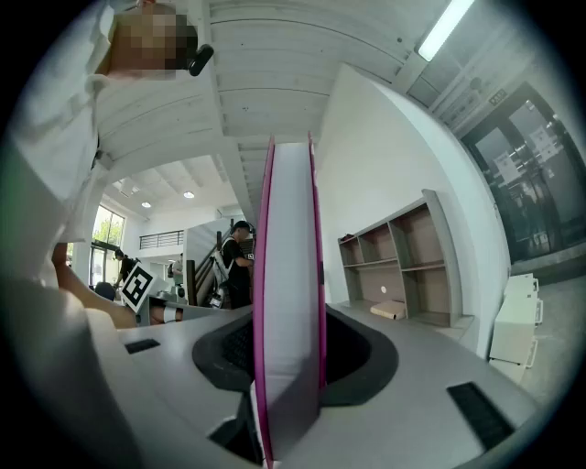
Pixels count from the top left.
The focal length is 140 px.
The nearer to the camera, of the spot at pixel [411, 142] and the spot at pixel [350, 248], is the spot at pixel [411, 142].
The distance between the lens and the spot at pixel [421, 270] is 60 cm.
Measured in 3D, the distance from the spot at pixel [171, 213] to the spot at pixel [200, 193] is 203 cm.
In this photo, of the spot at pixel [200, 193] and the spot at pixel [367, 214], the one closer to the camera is the spot at pixel [367, 214].
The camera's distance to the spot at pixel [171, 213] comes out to 519 cm.
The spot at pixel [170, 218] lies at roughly 510 cm from the camera.
